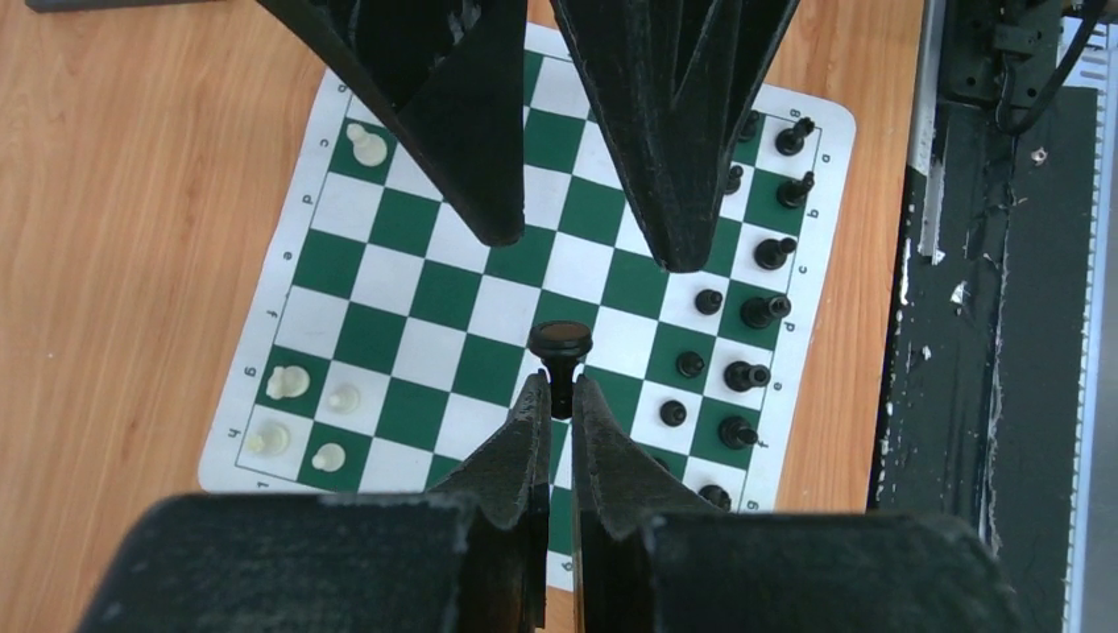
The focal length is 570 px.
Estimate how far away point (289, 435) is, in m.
0.336
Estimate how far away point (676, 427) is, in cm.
34.3
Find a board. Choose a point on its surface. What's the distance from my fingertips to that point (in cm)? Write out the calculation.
Where the fingertips would meet: at (564, 389), depth ≈ 14.9 cm
Board: at (397, 309), depth ≈ 34.6 cm
Forward = object depth - fingertip depth = 34.6 - 14.9 = 19.7 cm
Right of the fingertips ≈ -10.3 cm
Down from the fingertips ≈ -2.5 cm
Straight-line distance = sqrt(forward^2 + right^2 + down^2) = sqrt(19.7^2 + (-10.3)^2 + (-2.5)^2) = 22.4 cm
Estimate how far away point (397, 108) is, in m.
0.129
